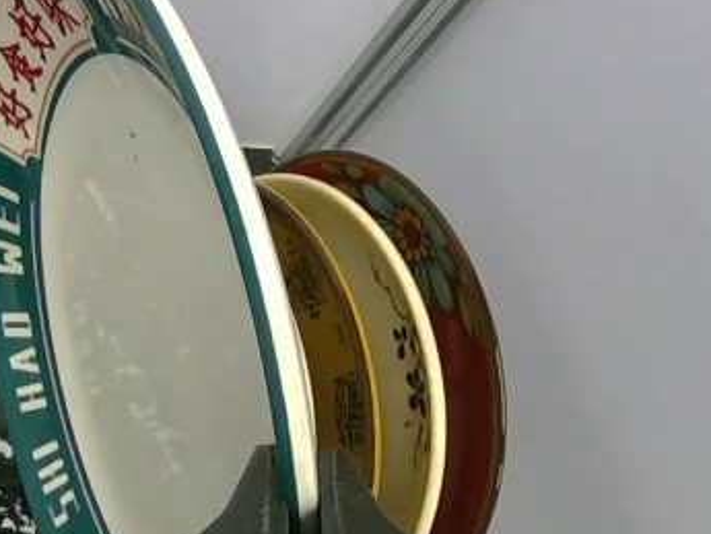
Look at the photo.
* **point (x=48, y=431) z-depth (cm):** 23.7
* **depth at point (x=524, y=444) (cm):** 53.1
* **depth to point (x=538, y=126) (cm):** 51.8
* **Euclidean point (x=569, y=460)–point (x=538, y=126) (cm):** 20.9
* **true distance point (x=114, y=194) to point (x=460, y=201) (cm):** 39.4
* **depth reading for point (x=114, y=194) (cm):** 20.1
